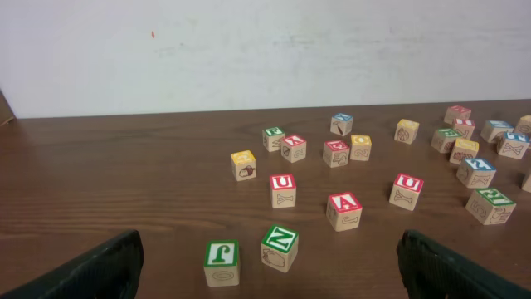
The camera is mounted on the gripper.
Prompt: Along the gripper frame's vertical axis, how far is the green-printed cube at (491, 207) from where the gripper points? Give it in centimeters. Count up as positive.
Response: -12

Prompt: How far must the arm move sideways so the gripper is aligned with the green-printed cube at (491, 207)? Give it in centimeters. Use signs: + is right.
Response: 25

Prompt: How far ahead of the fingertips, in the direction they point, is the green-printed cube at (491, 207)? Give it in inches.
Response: 7

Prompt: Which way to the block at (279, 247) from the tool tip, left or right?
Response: right

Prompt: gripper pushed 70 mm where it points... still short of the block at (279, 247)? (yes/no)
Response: yes

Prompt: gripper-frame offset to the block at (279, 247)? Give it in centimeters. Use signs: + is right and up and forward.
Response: (1, -12, 12)

